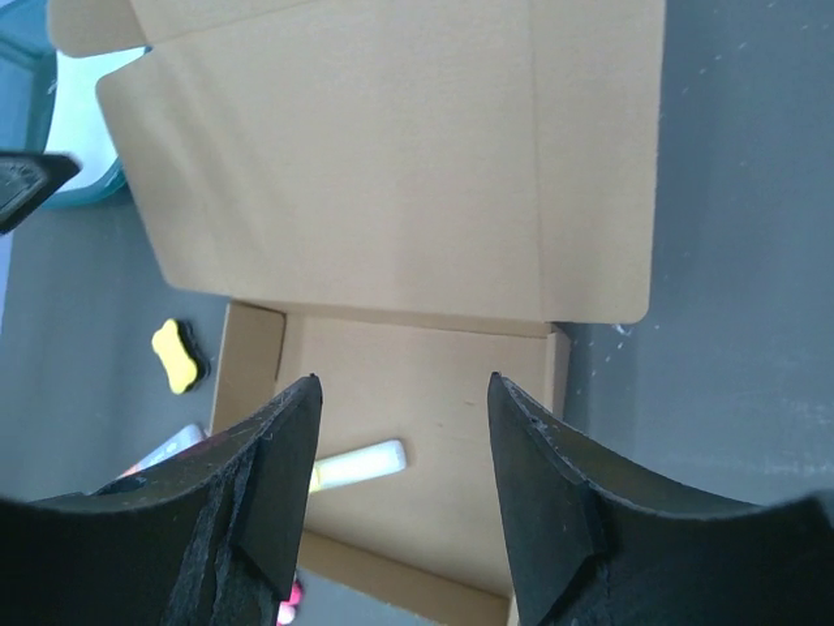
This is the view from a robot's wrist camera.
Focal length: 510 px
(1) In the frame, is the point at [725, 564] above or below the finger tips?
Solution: Below.
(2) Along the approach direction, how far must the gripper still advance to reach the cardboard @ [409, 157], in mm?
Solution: 173 millimetres.
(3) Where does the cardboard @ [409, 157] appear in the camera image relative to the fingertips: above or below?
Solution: Above.
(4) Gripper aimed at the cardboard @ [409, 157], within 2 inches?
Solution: Yep.
